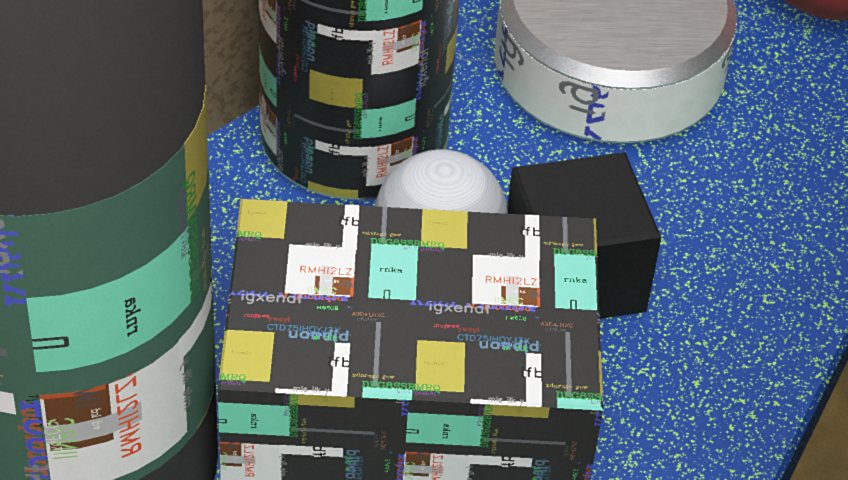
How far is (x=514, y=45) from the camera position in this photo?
2.409 feet

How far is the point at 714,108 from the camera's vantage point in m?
0.758

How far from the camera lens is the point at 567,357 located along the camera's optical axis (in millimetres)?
595

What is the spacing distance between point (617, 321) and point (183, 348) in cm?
17.7

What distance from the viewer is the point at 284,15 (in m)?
0.664

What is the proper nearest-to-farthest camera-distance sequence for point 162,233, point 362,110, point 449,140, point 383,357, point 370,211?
1. point 162,233
2. point 383,357
3. point 370,211
4. point 362,110
5. point 449,140

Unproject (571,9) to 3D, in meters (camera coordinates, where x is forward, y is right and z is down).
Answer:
(0.738, 0.052, -0.082)

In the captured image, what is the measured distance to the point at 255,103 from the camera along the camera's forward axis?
0.745 metres

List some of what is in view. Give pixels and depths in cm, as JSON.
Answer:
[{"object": "box", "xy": [409, 345], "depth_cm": 59.5}]

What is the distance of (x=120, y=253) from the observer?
51.6 centimetres

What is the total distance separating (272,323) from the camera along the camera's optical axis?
598 millimetres

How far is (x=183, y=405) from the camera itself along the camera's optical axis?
1.906 ft

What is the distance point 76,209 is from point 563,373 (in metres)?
0.161

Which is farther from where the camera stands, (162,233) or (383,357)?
(383,357)

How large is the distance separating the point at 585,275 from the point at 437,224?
0.048m

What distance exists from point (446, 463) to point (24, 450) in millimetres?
122

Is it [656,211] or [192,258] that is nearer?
[192,258]

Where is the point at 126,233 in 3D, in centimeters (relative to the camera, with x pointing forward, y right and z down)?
(51.2, -7.3, -0.2)
